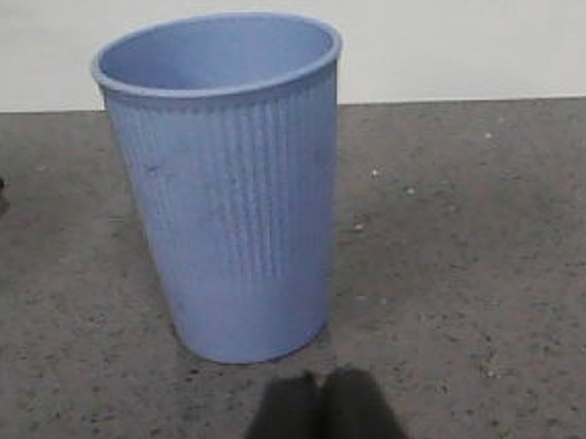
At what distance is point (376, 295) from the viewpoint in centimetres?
38.8

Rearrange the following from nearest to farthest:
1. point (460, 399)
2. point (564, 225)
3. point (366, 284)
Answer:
point (460, 399), point (366, 284), point (564, 225)

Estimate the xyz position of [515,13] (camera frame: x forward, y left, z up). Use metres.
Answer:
(0.539, -0.122, 0.113)

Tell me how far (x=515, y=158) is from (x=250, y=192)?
0.213m

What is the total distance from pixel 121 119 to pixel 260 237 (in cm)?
5.8

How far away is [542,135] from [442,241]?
117 mm

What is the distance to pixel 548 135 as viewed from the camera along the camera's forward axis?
0.504 meters

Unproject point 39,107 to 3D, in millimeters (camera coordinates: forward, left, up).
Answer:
(602, 151, 67)

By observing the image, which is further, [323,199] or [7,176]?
[7,176]

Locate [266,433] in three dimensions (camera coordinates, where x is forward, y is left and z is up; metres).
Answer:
(0.098, 0.003, -0.021)

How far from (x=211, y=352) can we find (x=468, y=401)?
0.299ft

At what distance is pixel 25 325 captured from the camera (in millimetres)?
393

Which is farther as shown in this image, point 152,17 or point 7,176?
point 152,17

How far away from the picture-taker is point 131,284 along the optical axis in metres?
0.413

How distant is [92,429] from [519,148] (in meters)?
0.263

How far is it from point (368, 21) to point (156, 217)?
264 millimetres

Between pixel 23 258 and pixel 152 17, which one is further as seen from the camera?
pixel 152 17

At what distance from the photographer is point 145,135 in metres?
0.308

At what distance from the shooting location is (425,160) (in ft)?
1.619

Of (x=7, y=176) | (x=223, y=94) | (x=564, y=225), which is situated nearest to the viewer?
(x=223, y=94)

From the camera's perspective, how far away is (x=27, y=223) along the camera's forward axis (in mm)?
474

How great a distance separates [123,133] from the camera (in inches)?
12.51

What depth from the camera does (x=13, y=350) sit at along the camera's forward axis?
14.92 inches
